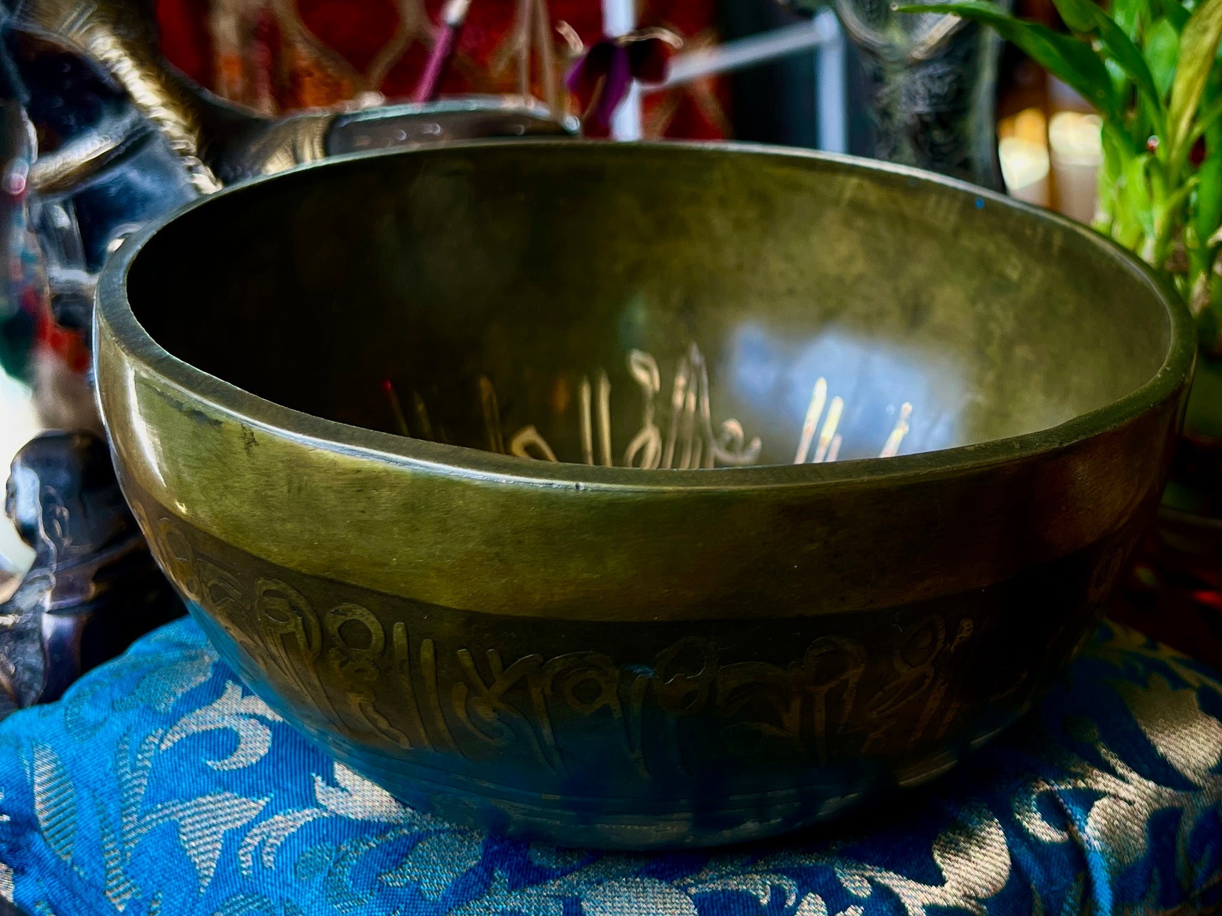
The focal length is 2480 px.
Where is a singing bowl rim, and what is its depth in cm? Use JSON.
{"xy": [569, 478], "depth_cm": 32.6}
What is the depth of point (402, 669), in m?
0.340
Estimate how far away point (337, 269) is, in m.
0.448
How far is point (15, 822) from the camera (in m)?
0.417
